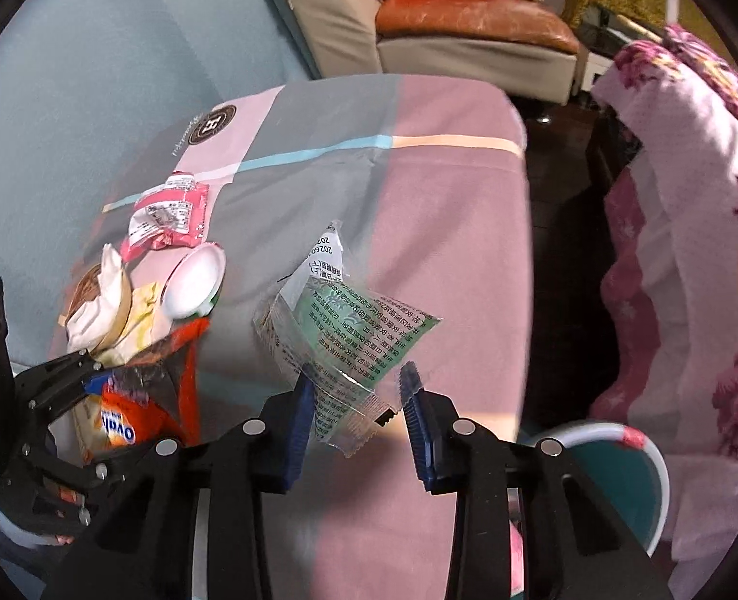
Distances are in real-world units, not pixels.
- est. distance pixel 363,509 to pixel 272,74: 1046mm.
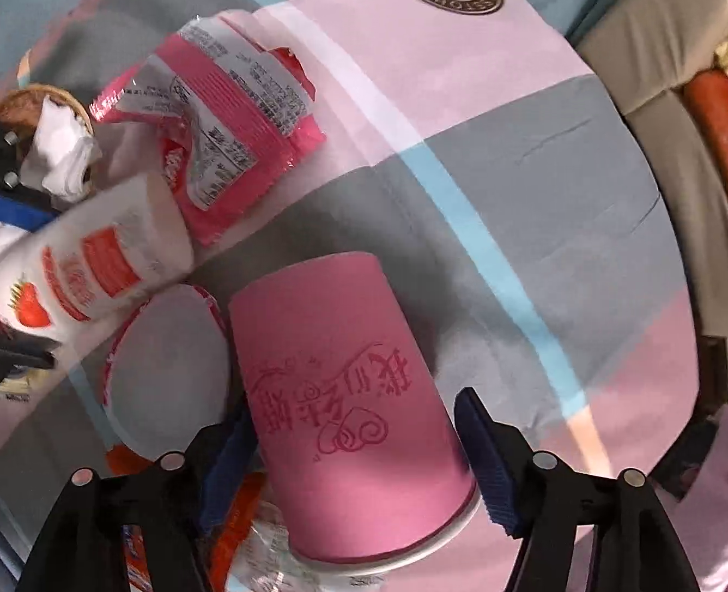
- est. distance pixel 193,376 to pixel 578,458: 199mm.
